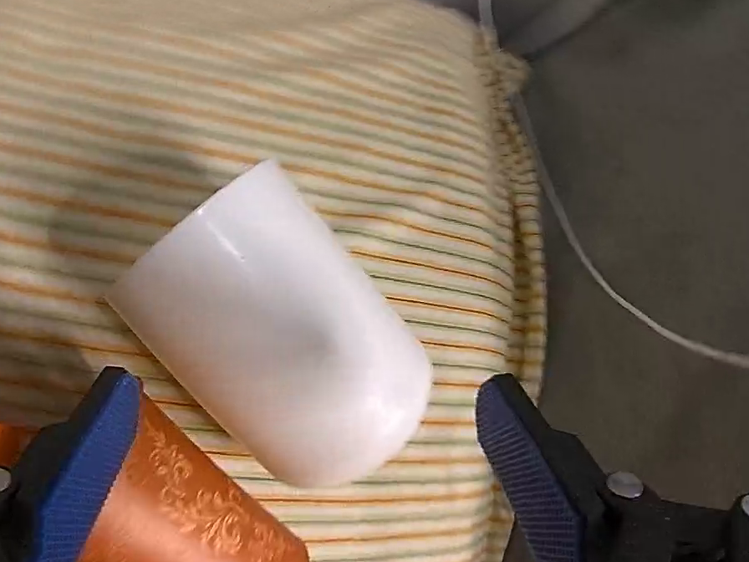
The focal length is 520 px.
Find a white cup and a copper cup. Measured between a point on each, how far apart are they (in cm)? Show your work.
White cup: at (251, 303), depth: about 13.1 cm
Copper cup: at (181, 545), depth: about 11.9 cm
Offset across the image: about 6.8 cm
Depth offset = 13.1 - 11.9 = 1.2 cm
Distance = sqrt(offset across the image^2 + depth offset^2) = sqrt(6.8^2 + 1.2^2) = 6.9 cm
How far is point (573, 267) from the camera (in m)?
0.26
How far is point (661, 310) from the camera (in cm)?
20.3
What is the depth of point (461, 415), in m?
0.23
